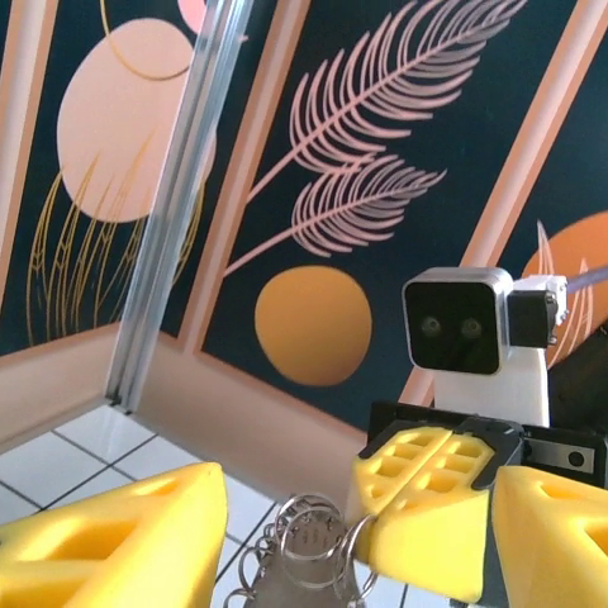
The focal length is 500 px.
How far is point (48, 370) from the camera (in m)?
0.656
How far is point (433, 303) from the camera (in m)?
0.212
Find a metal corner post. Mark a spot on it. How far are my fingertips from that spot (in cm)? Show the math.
Where the fingertips would meet: pixel (359, 489), depth ≈ 9.4 cm
Metal corner post: pixel (212, 63), depth ≈ 66.0 cm
Forward = object depth - fingertip depth = 66.0 - 9.4 = 56.6 cm
Right of the fingertips ≈ -18.7 cm
Down from the fingertips ≈ -35.6 cm
Total distance = √(forward² + right² + down²) = √(56.6² + (-18.7)² + (-35.6)²) = 69.4 cm
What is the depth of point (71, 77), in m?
0.503
